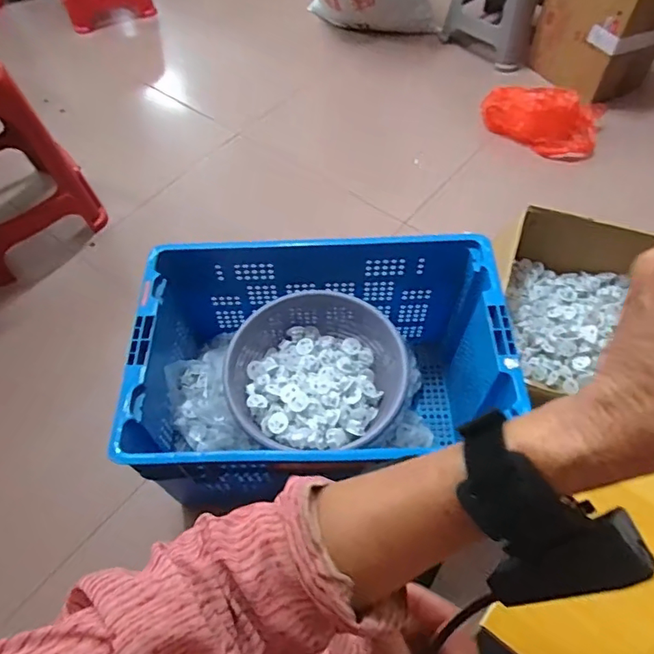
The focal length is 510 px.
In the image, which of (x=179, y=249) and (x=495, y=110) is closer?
(x=179, y=249)

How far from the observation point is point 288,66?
1780 millimetres

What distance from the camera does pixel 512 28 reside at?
162.9cm

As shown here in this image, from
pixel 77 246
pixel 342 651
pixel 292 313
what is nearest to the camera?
pixel 342 651

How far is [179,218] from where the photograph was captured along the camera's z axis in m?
1.38

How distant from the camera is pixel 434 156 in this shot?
1.48m

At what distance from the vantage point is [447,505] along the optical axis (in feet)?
0.77

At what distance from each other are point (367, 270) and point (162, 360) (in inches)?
15.44

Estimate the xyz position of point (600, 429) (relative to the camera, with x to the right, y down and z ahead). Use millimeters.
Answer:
(111, 42, 209)

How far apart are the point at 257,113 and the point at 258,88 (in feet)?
0.57

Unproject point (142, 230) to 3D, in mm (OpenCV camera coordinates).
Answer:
(-493, -255, 1378)

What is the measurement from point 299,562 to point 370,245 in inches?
28.23

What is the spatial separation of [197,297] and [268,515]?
0.74 m

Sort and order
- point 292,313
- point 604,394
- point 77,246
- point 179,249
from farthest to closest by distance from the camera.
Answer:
point 77,246, point 292,313, point 179,249, point 604,394

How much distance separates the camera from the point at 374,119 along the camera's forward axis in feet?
5.10

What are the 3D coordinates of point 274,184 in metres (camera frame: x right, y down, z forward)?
(-0.139, -0.367, 1.363)

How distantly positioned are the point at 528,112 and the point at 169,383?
1249 mm

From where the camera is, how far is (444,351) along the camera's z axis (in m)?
1.07

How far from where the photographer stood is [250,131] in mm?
1504

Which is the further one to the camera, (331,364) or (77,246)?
(77,246)

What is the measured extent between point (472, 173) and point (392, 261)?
658mm

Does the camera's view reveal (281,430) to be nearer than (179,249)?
Yes

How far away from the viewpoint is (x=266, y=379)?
855 millimetres
